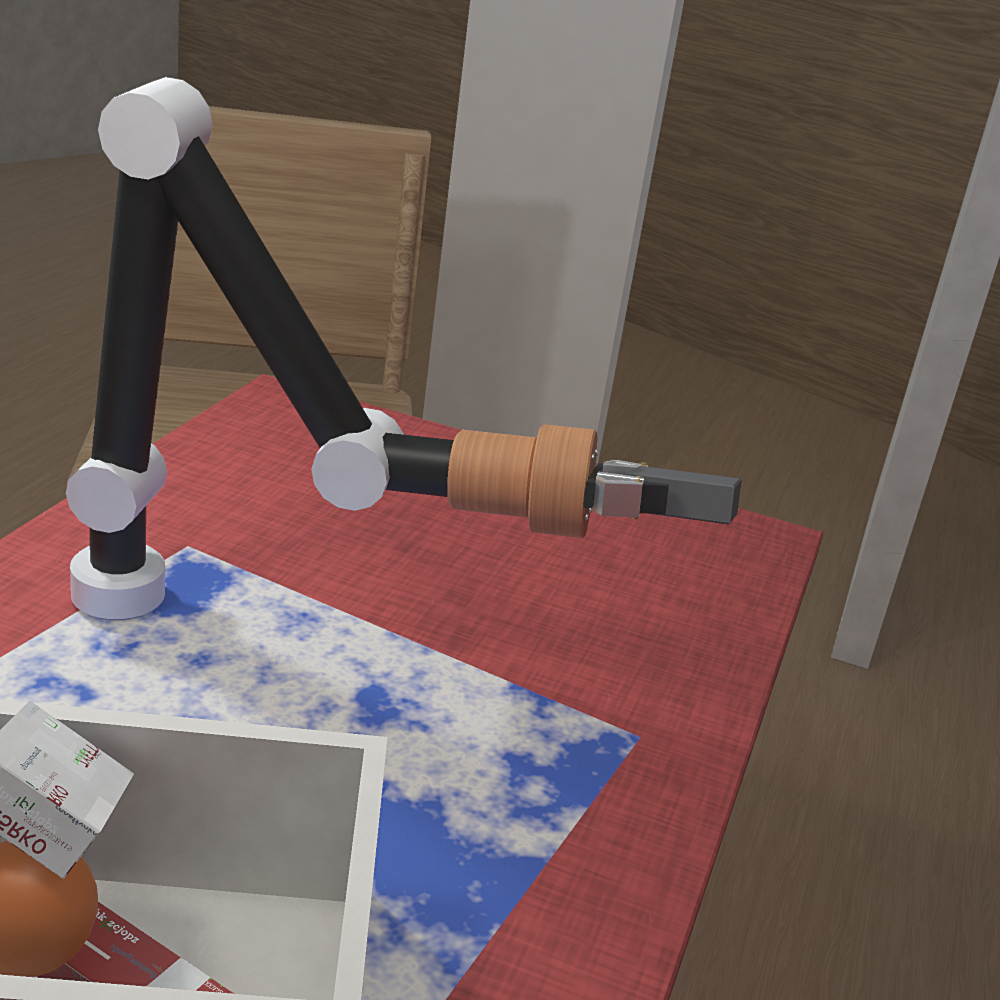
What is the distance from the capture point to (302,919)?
77.4 cm

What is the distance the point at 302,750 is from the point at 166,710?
23.2cm

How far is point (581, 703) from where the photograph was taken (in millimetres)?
1003

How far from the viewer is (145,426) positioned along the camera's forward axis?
3.155 ft

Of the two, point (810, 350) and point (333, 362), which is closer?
point (333, 362)

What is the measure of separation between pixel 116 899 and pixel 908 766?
1.612m

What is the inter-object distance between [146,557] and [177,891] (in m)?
0.331

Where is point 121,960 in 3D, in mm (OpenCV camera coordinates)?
(-196, 239, 682)

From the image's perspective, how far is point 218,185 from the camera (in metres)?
0.872

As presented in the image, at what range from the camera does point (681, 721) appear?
1.000 metres

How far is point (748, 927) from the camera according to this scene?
174.8cm

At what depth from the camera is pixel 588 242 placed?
2415mm

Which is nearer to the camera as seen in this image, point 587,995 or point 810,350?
point 587,995

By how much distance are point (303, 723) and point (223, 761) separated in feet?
0.656

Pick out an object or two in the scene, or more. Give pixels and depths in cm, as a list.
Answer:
- block [696, 494]: 89.8 cm

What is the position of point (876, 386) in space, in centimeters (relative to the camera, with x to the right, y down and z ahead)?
(96.3, -29.0, 336.6)

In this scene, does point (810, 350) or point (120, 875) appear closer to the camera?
point (120, 875)

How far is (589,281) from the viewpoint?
244.4 cm
